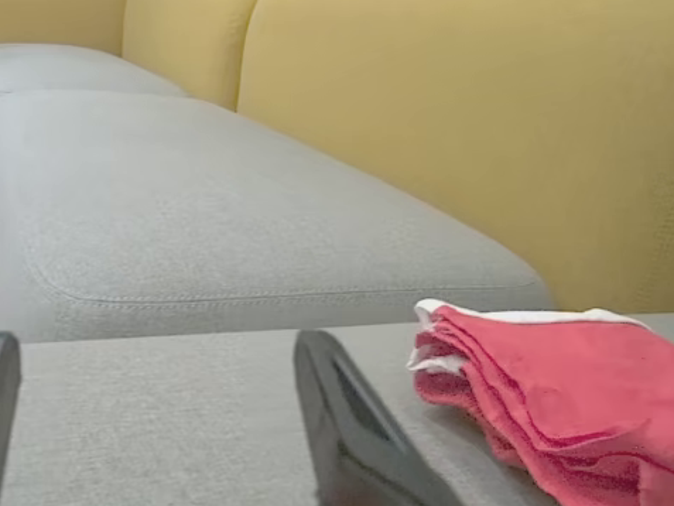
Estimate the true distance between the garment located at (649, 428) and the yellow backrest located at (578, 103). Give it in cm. 61.5cm
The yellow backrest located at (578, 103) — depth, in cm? 83.7cm
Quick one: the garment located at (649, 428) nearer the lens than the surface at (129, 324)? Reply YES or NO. YES
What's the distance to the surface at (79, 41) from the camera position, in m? 2.545m
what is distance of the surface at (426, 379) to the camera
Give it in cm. 36.6cm
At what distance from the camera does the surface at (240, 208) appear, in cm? 73.1cm
